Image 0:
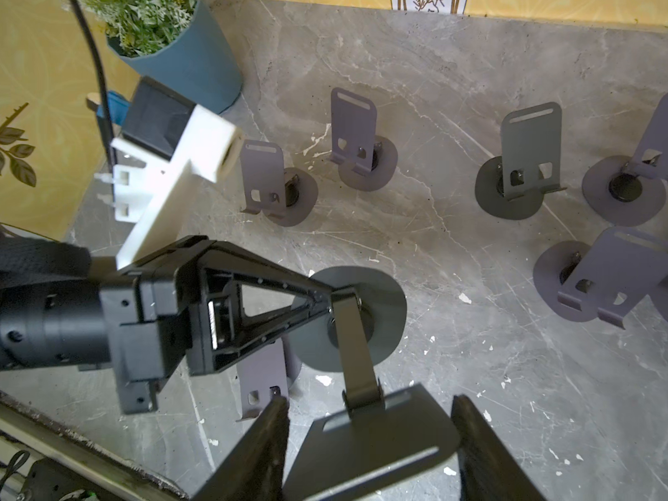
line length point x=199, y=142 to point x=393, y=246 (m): 0.261
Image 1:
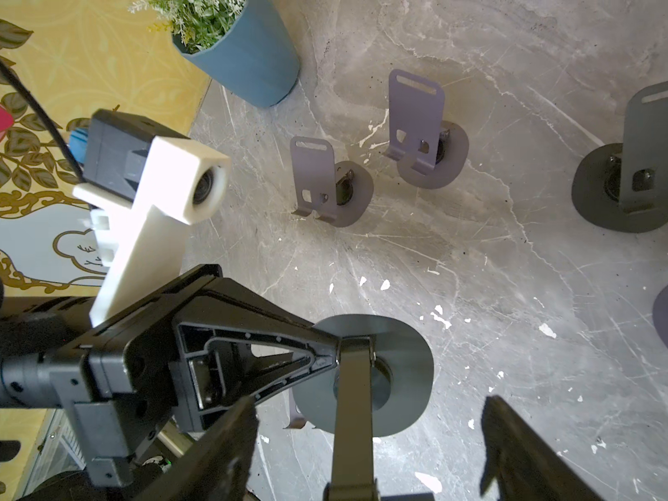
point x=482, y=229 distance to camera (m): 0.291
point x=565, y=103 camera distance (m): 0.277
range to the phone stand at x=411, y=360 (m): 0.158
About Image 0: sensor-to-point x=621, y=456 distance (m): 0.249
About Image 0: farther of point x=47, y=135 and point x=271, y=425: point x=47, y=135
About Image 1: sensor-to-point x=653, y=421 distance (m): 0.203
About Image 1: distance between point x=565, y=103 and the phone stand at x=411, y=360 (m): 0.312
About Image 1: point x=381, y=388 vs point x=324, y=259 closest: point x=381, y=388
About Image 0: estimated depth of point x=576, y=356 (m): 0.279
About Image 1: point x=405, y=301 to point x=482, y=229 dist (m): 0.112
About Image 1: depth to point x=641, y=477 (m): 0.201
